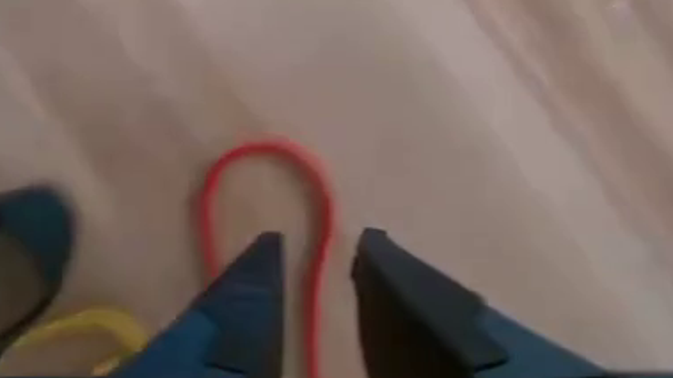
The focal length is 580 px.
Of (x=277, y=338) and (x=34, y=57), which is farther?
(x=34, y=57)

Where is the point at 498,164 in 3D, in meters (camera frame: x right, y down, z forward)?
(0.035, -0.006, 0.131)

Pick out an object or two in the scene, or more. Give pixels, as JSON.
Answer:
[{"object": "red rubber band", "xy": [288, 220]}, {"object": "yellow band", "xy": [89, 323]}]

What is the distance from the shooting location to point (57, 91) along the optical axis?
115 millimetres

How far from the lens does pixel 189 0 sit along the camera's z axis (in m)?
0.116

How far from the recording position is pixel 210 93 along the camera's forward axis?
12.0 centimetres

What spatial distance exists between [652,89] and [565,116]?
2.0 cm

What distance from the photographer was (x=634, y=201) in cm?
13.6

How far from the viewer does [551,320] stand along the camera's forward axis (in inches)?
5.45

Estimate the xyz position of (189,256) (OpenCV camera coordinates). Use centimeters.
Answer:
(-3.3, 1.5, 12.5)

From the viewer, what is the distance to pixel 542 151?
131 millimetres

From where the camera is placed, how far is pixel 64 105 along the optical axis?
0.381 feet

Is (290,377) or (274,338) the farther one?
(290,377)

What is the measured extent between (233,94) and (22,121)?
0.150 feet

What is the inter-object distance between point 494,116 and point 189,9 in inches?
2.73

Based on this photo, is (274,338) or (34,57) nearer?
(274,338)

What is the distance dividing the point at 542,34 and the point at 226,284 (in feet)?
0.292

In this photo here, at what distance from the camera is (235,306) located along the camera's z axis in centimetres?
7.3
